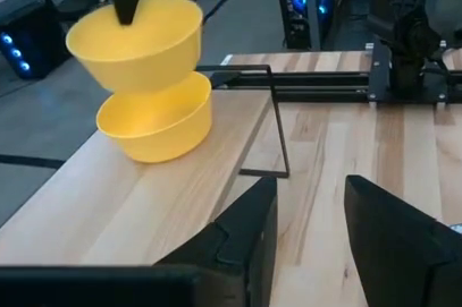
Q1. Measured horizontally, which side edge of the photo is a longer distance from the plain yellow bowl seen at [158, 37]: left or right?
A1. right

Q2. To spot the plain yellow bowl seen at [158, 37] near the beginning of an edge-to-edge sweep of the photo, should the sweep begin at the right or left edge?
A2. left

